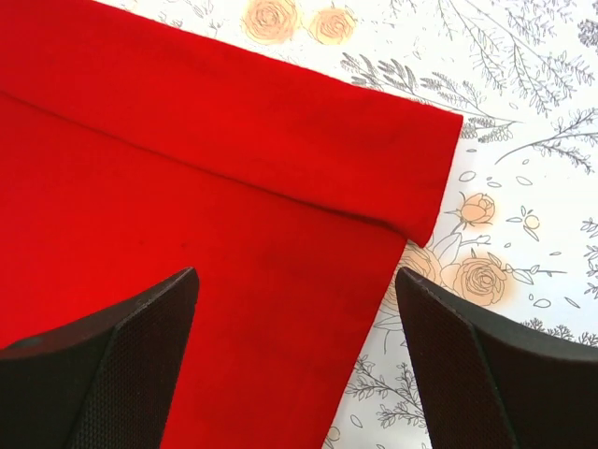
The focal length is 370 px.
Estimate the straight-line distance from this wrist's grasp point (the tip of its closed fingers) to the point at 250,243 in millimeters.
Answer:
68

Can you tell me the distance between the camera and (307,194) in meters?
0.21

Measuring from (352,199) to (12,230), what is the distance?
21.1 centimetres

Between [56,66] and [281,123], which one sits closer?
[281,123]

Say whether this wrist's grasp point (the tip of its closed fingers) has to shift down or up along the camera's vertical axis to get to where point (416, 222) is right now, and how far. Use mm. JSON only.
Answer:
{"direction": "up", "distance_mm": 23}

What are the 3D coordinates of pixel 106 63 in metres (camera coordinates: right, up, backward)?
(-0.124, 0.107, -0.235)

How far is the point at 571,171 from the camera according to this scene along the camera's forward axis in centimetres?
20.2

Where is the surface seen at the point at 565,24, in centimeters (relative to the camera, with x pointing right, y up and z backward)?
(15.7, 12.0, -21.4)

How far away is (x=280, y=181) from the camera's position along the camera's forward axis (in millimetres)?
212

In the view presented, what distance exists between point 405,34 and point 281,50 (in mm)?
77

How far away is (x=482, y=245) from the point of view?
0.661 feet

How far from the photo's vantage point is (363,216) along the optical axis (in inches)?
8.11

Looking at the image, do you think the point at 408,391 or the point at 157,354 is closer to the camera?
the point at 157,354

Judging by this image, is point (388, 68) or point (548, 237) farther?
point (388, 68)

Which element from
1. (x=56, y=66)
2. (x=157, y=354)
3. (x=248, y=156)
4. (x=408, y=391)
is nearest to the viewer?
(x=157, y=354)

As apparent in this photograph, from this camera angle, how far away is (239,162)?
0.709ft

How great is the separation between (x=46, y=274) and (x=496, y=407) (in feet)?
0.80

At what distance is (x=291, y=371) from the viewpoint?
0.656 feet

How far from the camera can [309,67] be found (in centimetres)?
22.6

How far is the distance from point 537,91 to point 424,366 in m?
0.18

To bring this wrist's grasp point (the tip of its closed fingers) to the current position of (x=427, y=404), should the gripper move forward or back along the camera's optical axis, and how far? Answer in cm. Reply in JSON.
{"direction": "back", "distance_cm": 3.4}

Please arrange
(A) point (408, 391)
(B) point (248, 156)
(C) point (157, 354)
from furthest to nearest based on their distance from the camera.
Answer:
(B) point (248, 156), (A) point (408, 391), (C) point (157, 354)

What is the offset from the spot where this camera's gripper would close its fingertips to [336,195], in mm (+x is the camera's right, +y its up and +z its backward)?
(22, 37, -58)

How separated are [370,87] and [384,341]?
0.486ft

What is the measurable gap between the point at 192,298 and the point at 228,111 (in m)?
0.13

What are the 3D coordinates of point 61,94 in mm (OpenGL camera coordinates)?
(-154, 87, -235)

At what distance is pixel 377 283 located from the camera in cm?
20.1
